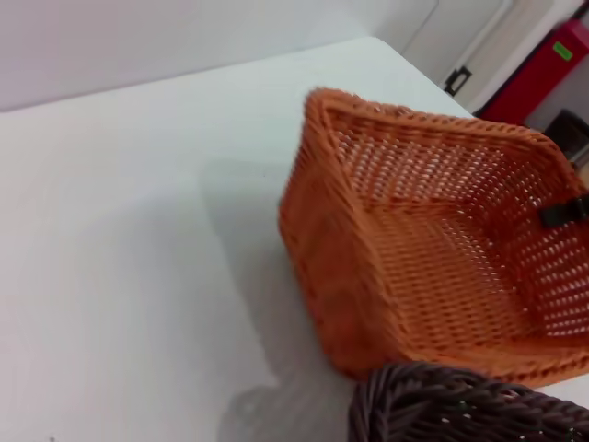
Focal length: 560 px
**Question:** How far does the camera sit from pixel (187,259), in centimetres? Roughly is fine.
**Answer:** 42 centimetres.

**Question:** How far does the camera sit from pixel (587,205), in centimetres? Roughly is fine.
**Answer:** 50 centimetres.

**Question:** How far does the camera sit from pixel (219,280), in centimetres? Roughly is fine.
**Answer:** 42 centimetres.

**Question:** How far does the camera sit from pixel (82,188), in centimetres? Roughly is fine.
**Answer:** 41 centimetres.

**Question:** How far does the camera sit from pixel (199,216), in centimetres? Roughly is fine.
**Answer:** 45 centimetres.

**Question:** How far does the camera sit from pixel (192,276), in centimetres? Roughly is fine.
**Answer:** 41 centimetres.

